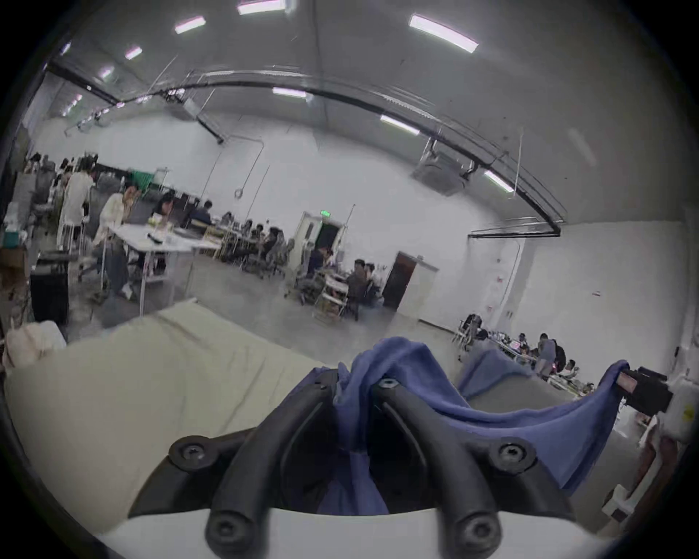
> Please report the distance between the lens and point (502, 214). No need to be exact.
~6.6 meters
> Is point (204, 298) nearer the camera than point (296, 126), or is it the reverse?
point (204, 298)
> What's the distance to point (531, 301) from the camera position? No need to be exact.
~5.6 meters
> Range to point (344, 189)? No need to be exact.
~6.8 meters
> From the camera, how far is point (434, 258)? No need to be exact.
~7.1 meters
